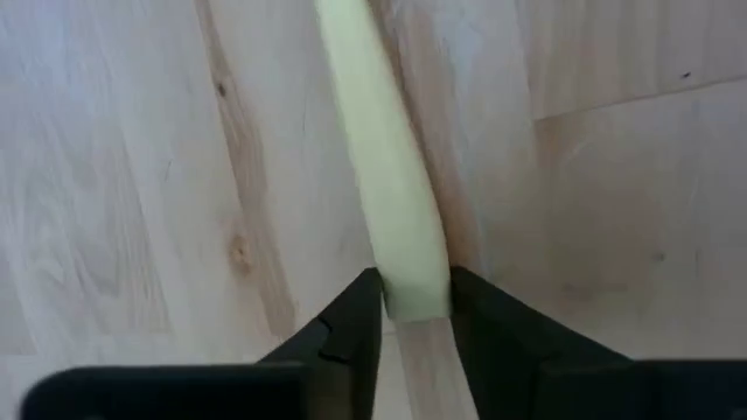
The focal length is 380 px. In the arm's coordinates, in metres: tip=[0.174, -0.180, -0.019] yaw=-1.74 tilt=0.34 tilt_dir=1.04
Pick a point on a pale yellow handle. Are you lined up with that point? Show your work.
Pale yellow handle: pixel (400, 210)
Going straight down, the gripper lands at: (411, 280)
Error right in the image ≈ 0.000 m
Error up in the image ≈ 0.022 m
Image right, in the arm's axes = (cos(yaw), sin(yaw)) = (cos(-1.74), sin(-1.74)) = (-0.168, -0.986)
Image up, in the arm's axes = (-sin(yaw), cos(yaw)) = (0.986, -0.168)
Move = error right · image right + error up · image up = 0.000 · (-0.168, -0.986) + 0.022 · (0.986, -0.168) = (0.022, -0.004) m
Target = tip + move = (0.174, -0.180) + (0.022, -0.004) = (0.196, -0.184) m
Distance to move = √(0.022² + (-0.004)²) = 0.022 m
Lined up (within 0.02 m)? 0.022 ≥ 0.02, so no
